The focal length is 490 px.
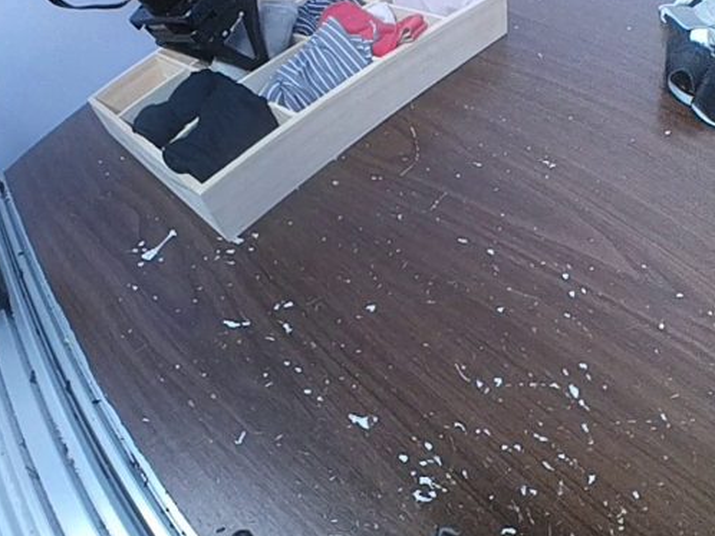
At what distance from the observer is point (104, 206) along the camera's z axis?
39.4cm

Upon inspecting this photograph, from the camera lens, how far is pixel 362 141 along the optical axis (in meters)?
0.368

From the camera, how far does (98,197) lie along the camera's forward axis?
1.328 feet

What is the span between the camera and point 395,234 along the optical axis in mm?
306

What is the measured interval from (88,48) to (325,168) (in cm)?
45.8

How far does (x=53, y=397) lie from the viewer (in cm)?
28.2

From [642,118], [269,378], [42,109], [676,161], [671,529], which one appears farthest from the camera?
[42,109]

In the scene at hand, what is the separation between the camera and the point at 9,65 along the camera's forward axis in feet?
1.612

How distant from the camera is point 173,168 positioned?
1.034 ft

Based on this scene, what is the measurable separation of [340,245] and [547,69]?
253mm

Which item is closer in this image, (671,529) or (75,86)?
(671,529)

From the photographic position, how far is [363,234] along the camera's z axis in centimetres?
31.1

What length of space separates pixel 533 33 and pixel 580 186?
0.220 metres

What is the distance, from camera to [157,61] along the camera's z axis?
467mm

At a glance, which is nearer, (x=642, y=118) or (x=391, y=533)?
(x=391, y=533)

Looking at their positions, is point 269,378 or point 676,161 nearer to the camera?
point 269,378

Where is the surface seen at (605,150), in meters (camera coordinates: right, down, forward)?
(0.179, -0.086, 0.316)

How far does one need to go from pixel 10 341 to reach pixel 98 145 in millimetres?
240

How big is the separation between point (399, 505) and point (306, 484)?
1.86 inches

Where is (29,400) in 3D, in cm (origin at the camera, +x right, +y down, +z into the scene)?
(-23.3, 9.2, 28.3)

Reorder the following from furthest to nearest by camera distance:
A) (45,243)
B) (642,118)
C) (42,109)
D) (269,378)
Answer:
(42,109) → (45,243) → (642,118) → (269,378)

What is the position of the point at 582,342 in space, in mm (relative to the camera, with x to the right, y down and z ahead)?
(119, 38, 237)

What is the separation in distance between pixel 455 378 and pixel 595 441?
0.078 metres
